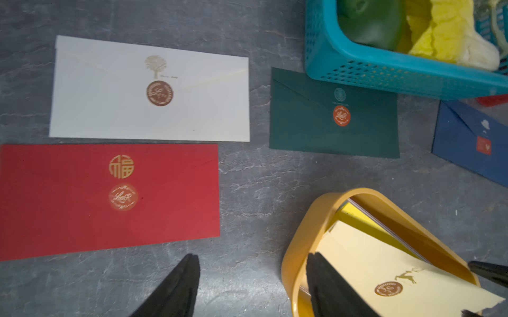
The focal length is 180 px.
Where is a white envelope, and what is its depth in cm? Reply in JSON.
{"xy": [106, 74], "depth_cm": 20.8}
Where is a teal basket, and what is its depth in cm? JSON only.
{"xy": [392, 76], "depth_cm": 22.3}
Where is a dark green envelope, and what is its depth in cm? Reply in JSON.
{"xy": [305, 99], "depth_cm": 26.1}
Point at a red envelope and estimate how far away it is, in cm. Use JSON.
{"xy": [87, 197], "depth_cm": 19.7}
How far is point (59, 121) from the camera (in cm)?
19.5
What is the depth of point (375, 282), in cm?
21.0
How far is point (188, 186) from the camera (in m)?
0.219
